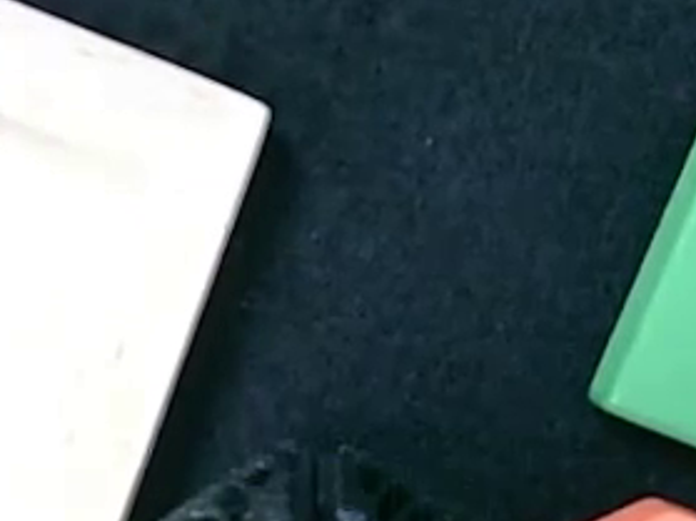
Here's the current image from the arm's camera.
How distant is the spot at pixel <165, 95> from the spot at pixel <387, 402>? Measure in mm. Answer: 41
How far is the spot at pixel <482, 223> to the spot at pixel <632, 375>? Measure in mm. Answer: 24
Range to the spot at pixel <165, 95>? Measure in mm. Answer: 123
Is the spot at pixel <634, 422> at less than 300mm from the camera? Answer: yes
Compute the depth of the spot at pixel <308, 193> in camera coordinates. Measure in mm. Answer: 125
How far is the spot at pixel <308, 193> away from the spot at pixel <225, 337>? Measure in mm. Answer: 18
